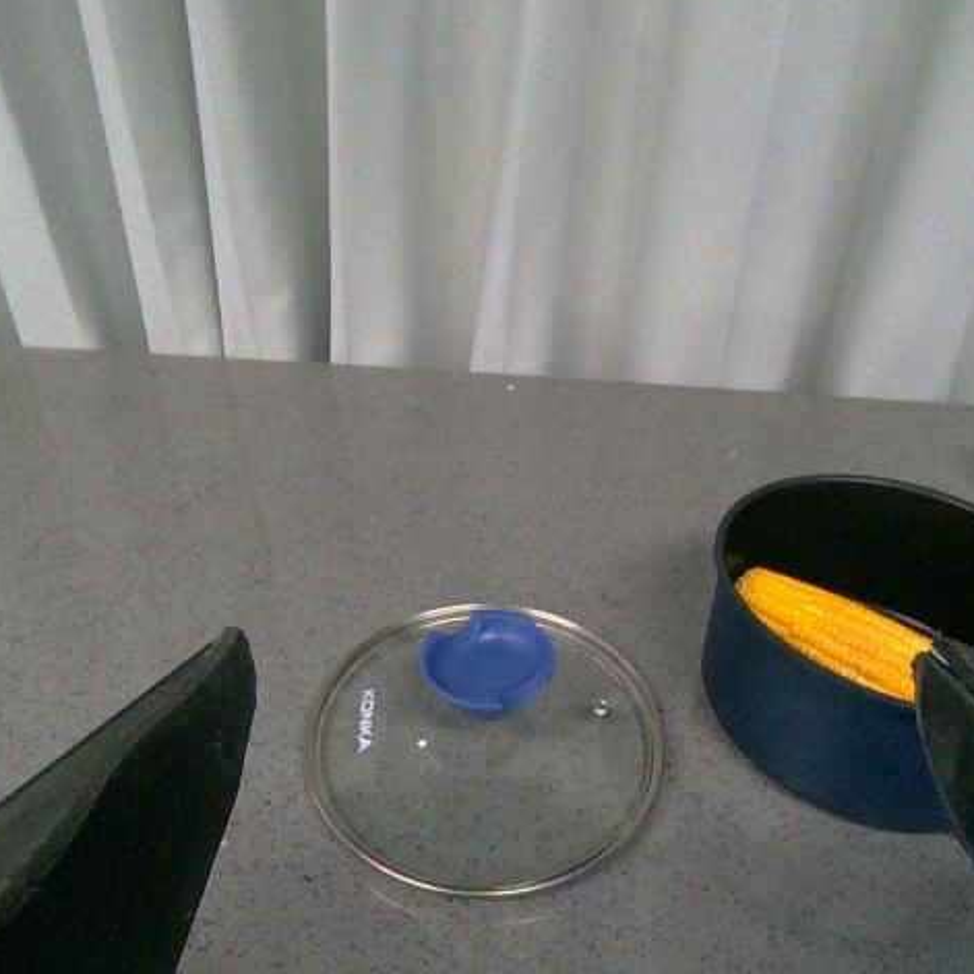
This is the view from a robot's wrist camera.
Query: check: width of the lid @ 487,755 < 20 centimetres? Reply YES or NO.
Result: YES
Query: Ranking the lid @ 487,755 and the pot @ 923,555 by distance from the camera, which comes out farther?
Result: the pot
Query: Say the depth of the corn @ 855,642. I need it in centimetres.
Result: 36.9 centimetres
